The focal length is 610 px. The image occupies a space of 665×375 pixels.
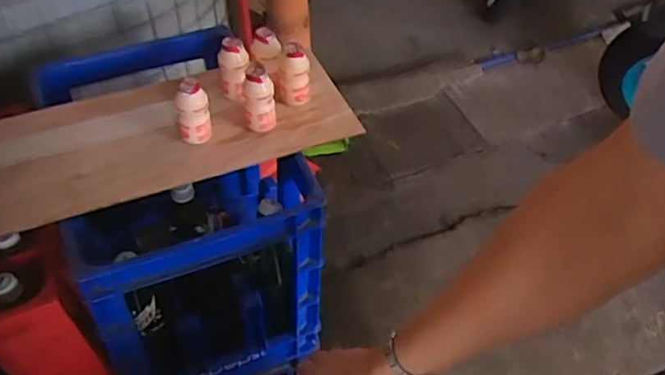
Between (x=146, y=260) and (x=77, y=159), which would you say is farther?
(x=77, y=159)

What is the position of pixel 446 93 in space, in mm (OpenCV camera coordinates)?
(359, -295, 1934)

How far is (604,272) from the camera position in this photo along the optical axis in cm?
39.7

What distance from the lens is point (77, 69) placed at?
2.924ft

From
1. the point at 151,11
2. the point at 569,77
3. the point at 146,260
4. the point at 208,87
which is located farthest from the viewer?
the point at 569,77

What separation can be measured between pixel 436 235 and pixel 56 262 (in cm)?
101.4

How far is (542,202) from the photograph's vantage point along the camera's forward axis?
409mm

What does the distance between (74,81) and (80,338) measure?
1.277ft

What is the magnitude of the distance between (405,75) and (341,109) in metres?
1.184

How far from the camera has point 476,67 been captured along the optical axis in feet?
6.680

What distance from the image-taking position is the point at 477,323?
0.461 meters

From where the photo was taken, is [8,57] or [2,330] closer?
[2,330]

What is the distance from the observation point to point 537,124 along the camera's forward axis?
75.54 inches

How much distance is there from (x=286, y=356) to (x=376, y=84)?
113.1 cm

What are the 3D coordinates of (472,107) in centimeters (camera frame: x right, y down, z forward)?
(43.8, -25.0, 192.1)

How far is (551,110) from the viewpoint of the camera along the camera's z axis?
1.949m

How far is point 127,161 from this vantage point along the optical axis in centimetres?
75.7

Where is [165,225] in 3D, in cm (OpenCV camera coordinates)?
(-25.4, 5.7, 93.0)

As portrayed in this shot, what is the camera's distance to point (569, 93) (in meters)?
1.978

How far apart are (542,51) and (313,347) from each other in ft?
5.034

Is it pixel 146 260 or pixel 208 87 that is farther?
pixel 208 87

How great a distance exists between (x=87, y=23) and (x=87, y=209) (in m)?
0.459

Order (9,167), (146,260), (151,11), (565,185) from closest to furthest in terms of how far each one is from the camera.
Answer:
(565,185)
(146,260)
(9,167)
(151,11)
